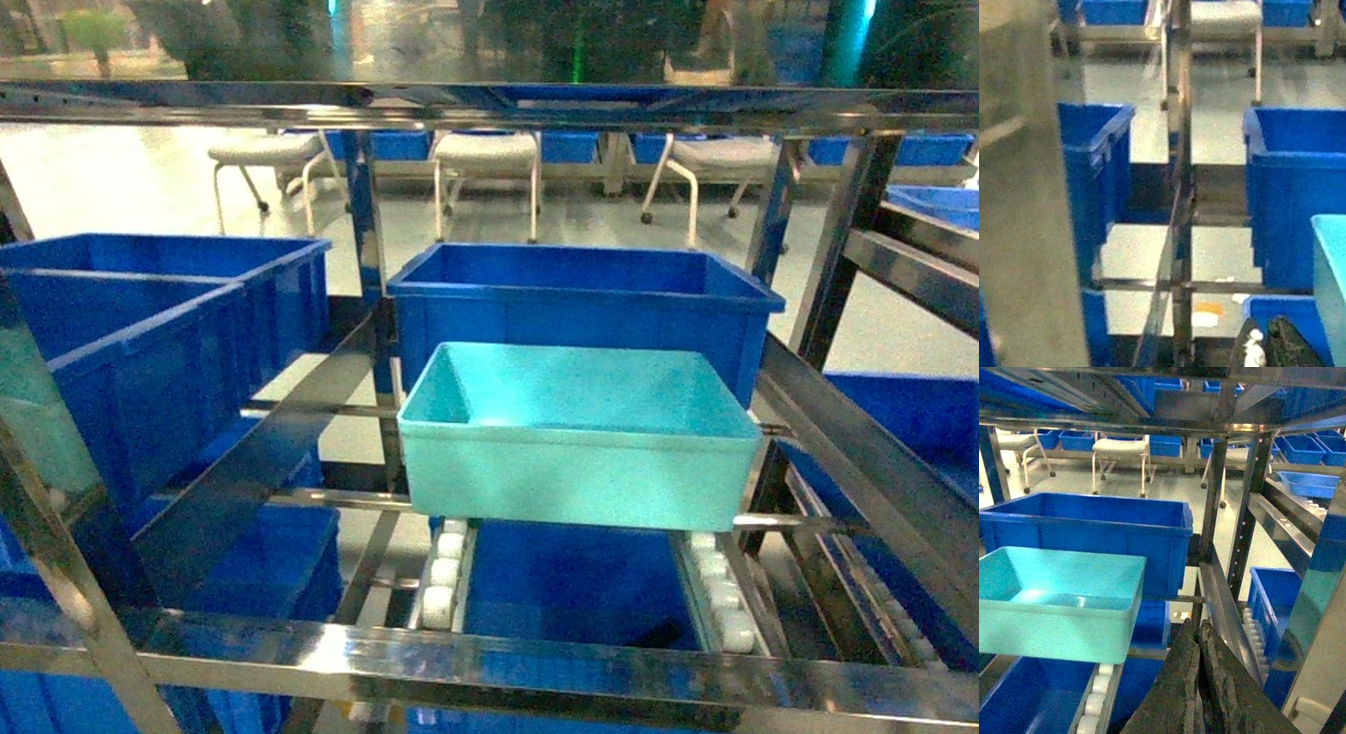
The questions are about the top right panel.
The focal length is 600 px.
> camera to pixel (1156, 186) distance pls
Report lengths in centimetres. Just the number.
102.7
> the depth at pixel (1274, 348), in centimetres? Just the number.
9.8
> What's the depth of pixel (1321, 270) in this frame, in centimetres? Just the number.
60.9
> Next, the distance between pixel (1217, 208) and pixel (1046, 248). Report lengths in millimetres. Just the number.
810
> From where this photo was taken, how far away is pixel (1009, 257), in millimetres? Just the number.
209
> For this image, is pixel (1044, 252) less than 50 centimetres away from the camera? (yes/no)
Yes.
